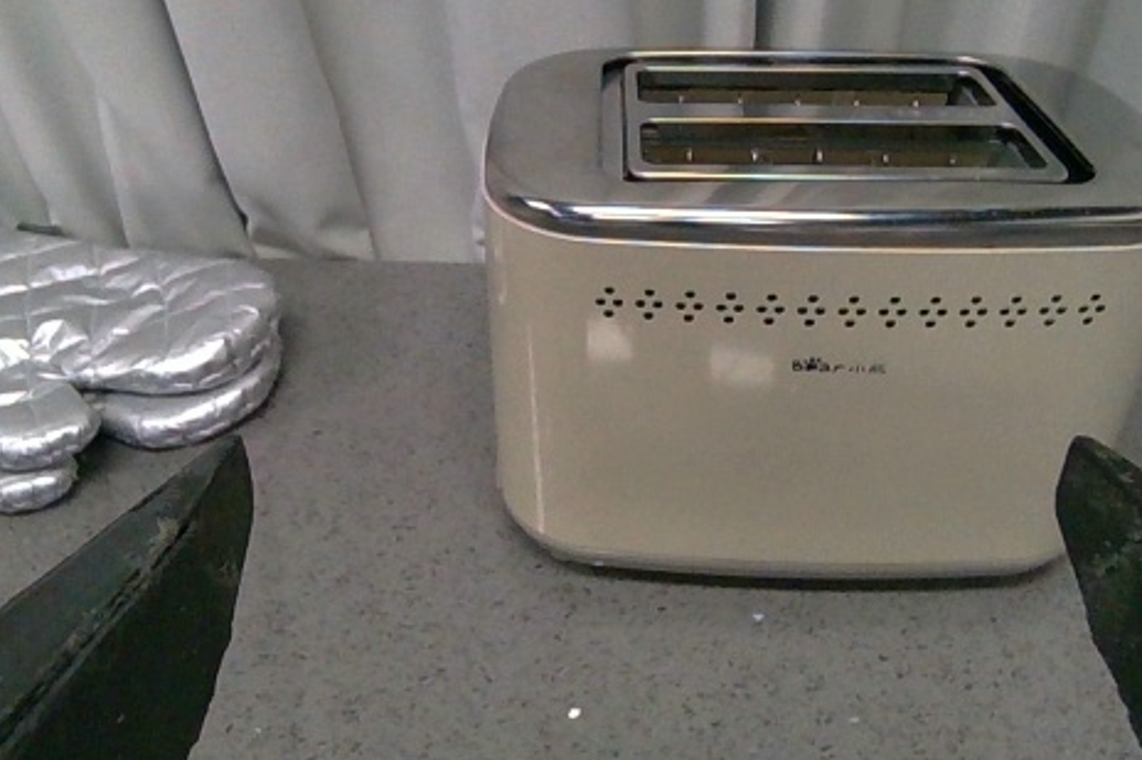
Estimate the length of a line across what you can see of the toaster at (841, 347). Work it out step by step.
Physical size ≈ 21.7 cm
Edges: (838, 577), (845, 56)
Size in the image = √((845 - 838)² + (577 - 56)²) = 521 px
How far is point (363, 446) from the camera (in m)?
0.478
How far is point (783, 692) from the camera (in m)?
0.363
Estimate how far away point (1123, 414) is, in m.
0.357
